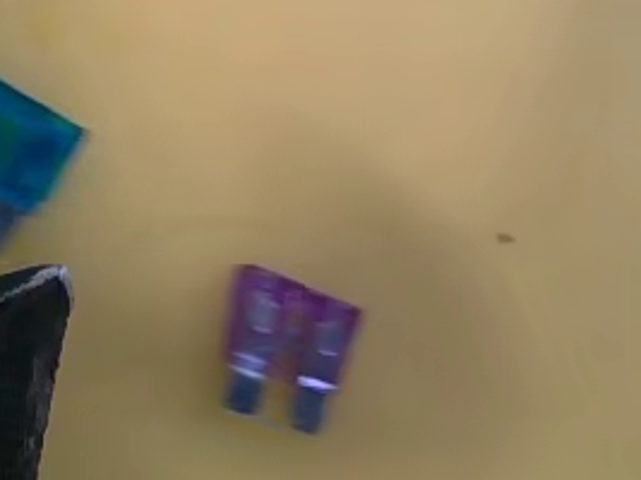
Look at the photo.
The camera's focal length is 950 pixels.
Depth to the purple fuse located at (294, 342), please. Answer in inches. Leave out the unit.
4.8
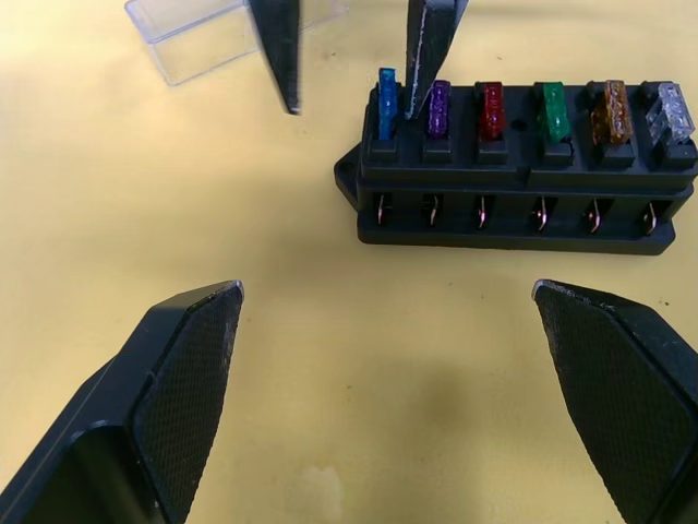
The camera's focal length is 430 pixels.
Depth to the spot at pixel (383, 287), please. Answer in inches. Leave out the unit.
5.2
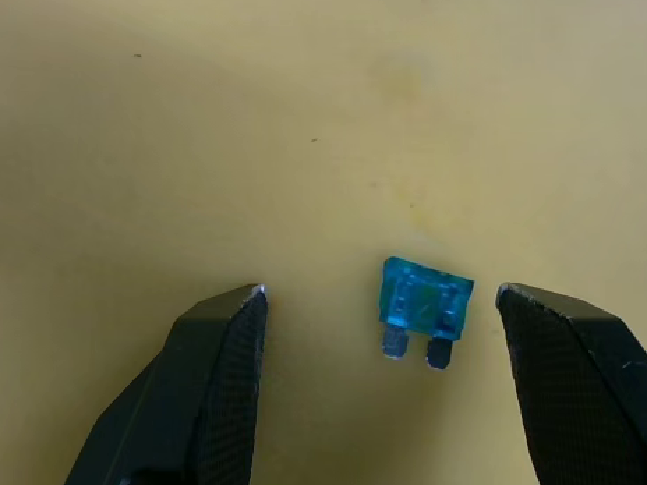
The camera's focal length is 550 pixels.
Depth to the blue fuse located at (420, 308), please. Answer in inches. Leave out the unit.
4.1
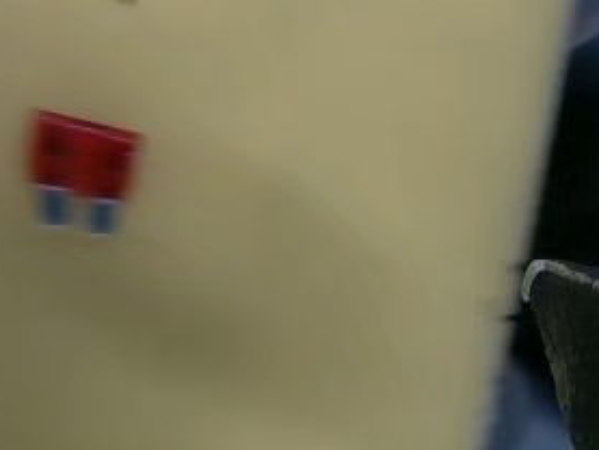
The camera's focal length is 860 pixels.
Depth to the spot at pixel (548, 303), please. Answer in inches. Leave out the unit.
4.1
